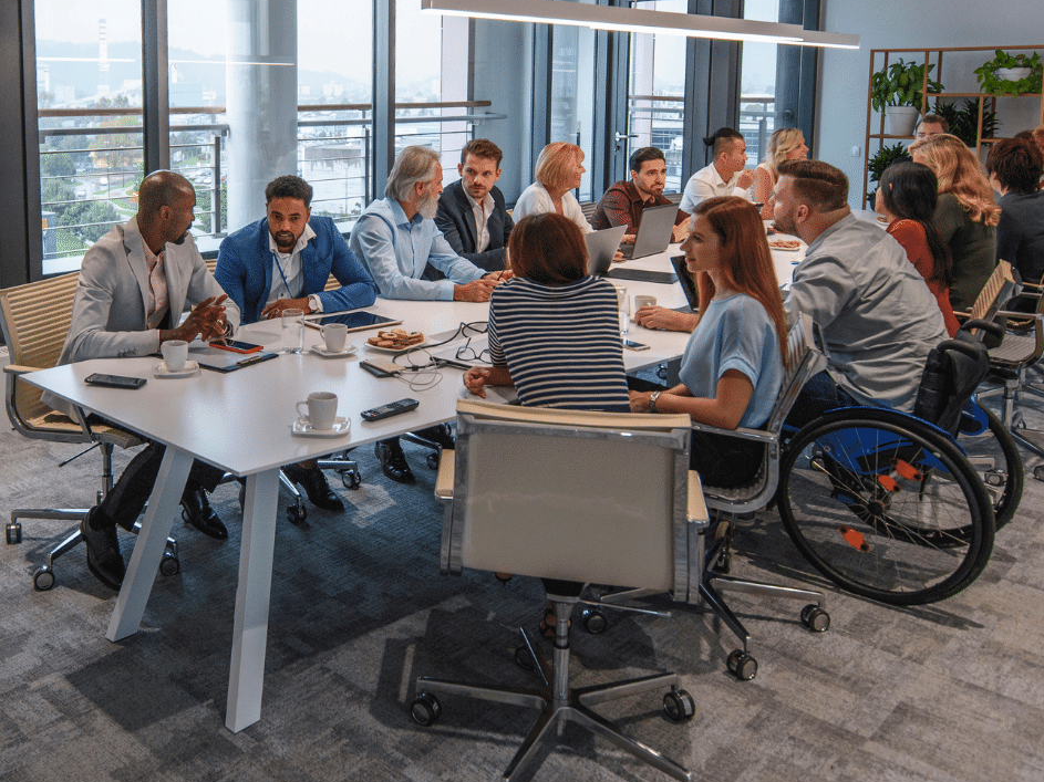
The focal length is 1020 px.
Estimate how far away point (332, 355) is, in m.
3.189
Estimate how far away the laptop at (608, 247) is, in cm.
414.5
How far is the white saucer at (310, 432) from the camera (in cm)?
245.7
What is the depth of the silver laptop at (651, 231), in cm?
520.7
